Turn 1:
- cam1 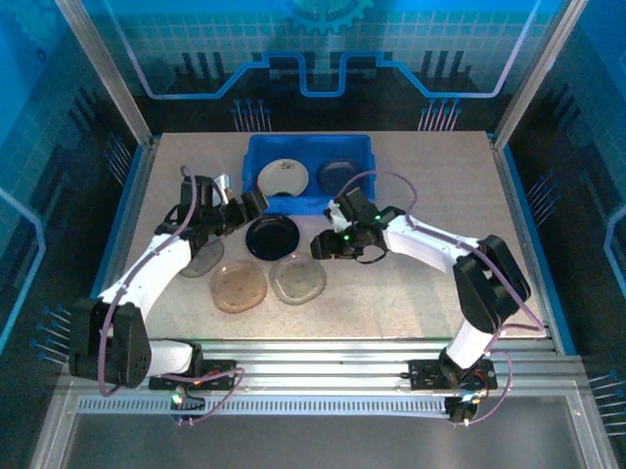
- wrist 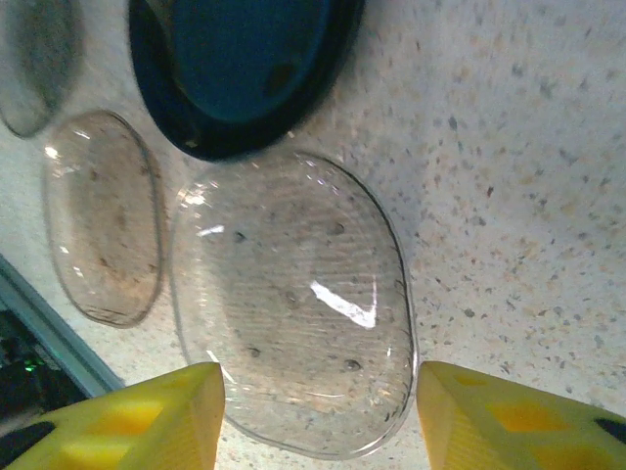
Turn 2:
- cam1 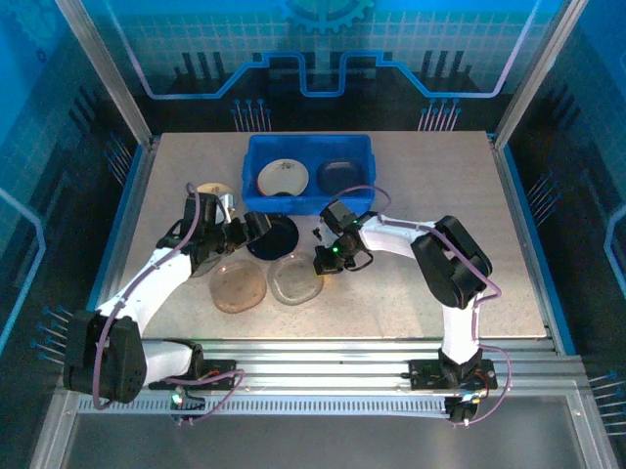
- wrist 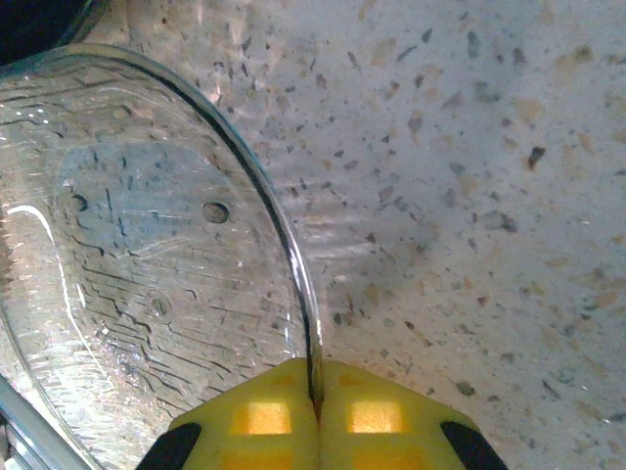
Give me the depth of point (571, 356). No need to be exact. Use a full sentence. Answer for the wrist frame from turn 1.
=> Relative to the camera, point (571, 356) sits at a depth of 13 centimetres.
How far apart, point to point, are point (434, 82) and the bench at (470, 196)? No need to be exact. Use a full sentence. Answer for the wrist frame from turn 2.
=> A string stretched from point (434, 82) to the bench at (470, 196) would measure 2 centimetres.
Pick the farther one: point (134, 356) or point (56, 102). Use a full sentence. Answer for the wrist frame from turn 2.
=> Between point (134, 356) and point (56, 102), the one lying at greater depth is point (134, 356).
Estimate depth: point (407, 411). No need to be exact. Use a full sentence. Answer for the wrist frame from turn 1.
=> Along the camera's viewing axis, point (407, 411) is 17 centimetres out.
